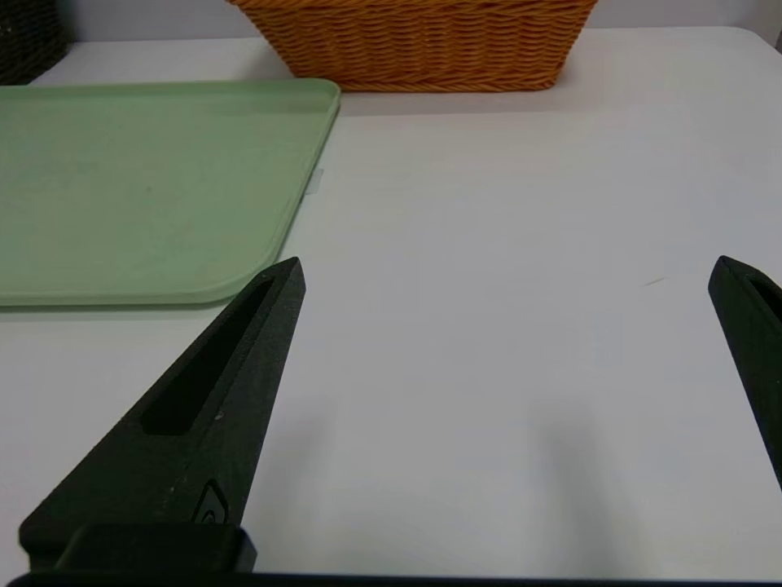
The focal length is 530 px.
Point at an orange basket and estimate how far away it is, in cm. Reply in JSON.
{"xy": [384, 46], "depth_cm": 41.4}
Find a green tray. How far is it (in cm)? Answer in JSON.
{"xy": [120, 188], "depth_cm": 34.8}
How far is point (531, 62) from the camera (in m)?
0.421
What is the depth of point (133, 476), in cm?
6.6
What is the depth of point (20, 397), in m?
0.229
